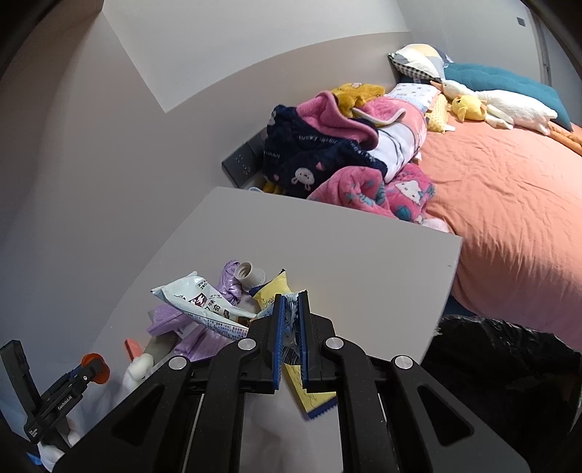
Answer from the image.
Along the camera's viewing axis, the spot at pixel (146,185) is 37.7 cm out.
The camera is separated from the spot at pixel (330,79) by 66.8 cm.
Checking the spot at pixel (150,306) against the spot at pixel (276,181), the one with less depth is the spot at pixel (150,306).
